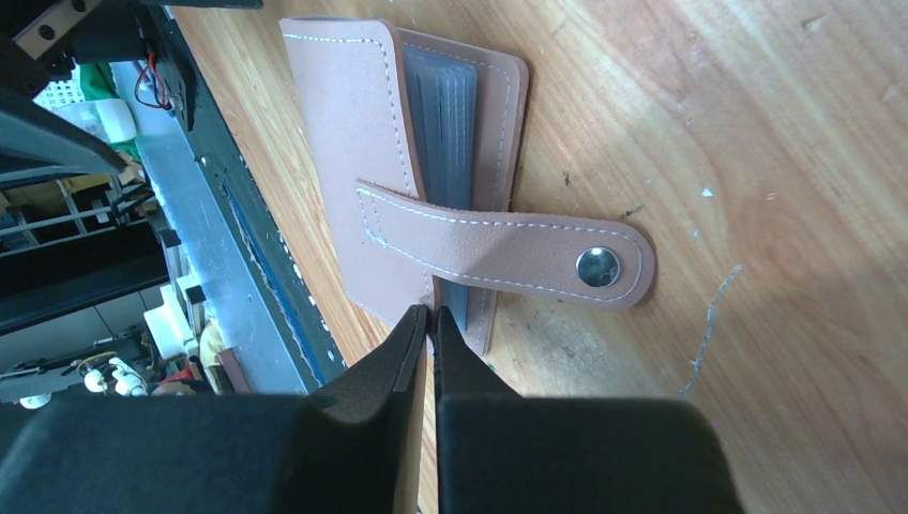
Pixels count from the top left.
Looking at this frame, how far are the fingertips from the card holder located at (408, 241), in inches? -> ~1.2 in
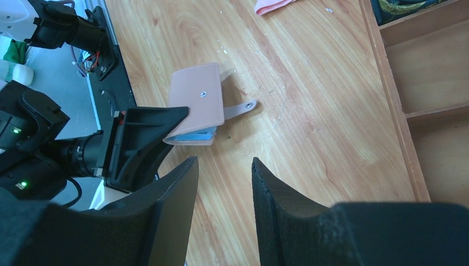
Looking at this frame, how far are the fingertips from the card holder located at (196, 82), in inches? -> ~8.4 in
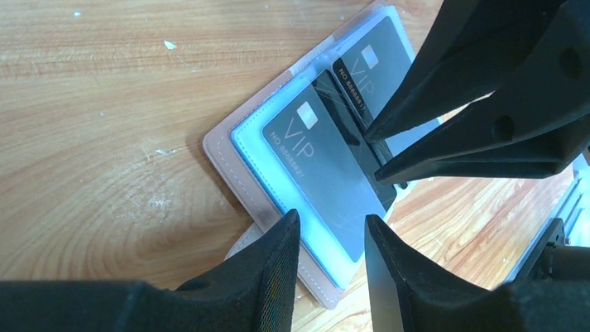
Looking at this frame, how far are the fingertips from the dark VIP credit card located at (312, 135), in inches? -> ~1.7 in
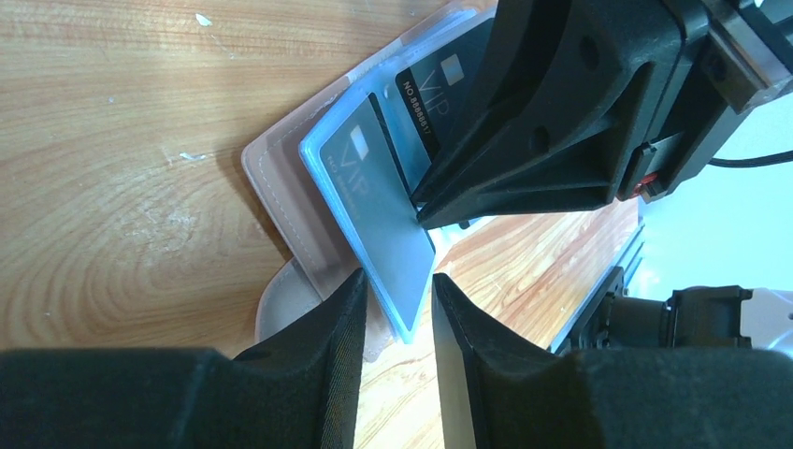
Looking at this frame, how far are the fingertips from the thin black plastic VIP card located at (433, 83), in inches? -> ~3.3 in
